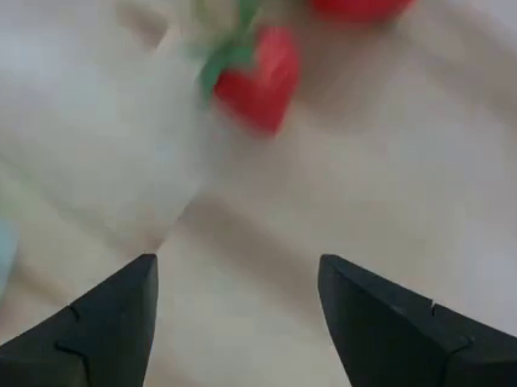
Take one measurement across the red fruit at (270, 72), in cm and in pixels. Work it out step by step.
Real span ≈ 2.8 cm
Edge pixels: (238, 116), (294, 42)
Apparent span = sqrt((294 - 238)^2 + (116 - 42)^2) = 93 px
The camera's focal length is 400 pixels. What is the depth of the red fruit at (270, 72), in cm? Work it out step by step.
Depth = focal length * real span / apparent span = 400 * 2.8 / 93 = 12.0 cm
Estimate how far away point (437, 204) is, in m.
0.140
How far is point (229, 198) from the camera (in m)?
0.154
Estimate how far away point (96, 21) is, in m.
0.154
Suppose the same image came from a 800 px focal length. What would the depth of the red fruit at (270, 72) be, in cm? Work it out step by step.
Depth = focal length * real span / apparent span = 800 * 2.8 / 93 = 24.1 cm
